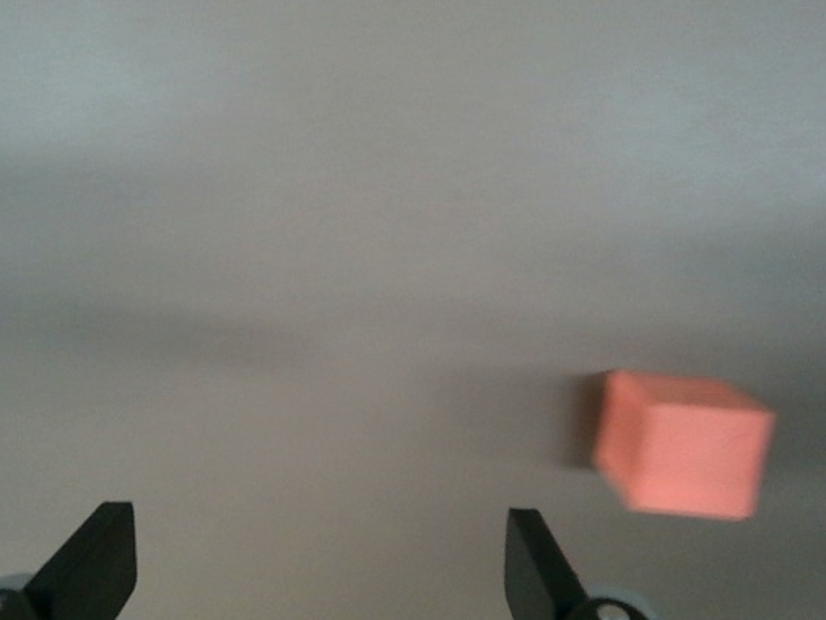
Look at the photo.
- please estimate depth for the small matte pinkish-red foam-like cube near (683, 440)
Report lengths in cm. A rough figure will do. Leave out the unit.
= 32
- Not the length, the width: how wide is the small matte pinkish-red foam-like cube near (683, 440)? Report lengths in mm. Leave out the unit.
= 86
